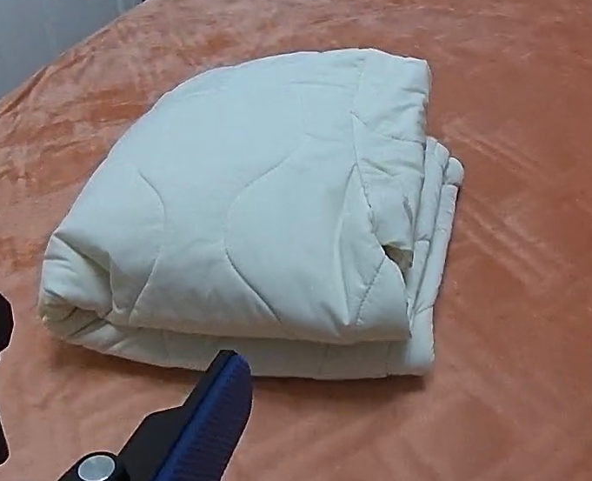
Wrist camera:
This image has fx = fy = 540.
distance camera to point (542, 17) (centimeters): 81
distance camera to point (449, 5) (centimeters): 87
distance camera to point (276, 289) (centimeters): 29
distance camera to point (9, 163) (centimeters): 56
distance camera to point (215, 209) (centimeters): 31
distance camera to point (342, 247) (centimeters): 29
